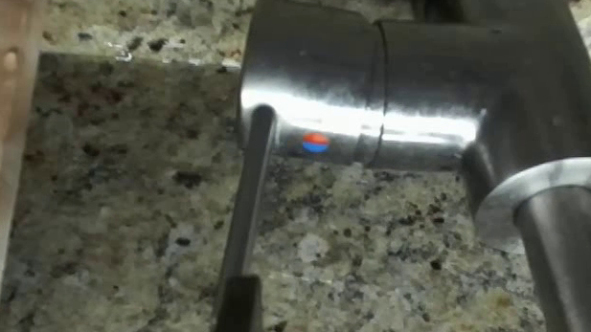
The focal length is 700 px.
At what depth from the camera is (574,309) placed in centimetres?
17.9

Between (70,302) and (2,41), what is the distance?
3.54 inches

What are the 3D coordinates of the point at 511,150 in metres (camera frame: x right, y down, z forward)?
(0.062, -0.004, 0.201)

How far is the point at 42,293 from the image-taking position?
0.741ft

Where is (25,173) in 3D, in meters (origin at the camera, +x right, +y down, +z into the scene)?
(-0.095, 0.003, 0.253)

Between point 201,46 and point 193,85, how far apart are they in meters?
0.02

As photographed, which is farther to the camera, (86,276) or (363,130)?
(86,276)

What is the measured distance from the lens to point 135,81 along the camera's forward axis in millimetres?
283

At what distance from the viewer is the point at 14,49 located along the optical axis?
0.17m

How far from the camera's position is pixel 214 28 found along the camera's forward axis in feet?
0.92

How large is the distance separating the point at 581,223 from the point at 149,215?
0.465 feet

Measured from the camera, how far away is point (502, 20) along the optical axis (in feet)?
0.75

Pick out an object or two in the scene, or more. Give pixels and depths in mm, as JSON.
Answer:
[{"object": "faucet", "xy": [537, 89], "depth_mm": 208}]

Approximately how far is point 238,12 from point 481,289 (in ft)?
0.45

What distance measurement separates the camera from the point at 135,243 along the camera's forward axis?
240mm

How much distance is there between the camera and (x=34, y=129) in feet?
0.87

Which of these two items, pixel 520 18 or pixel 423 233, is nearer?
pixel 520 18

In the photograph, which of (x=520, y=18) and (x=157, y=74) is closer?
(x=520, y=18)
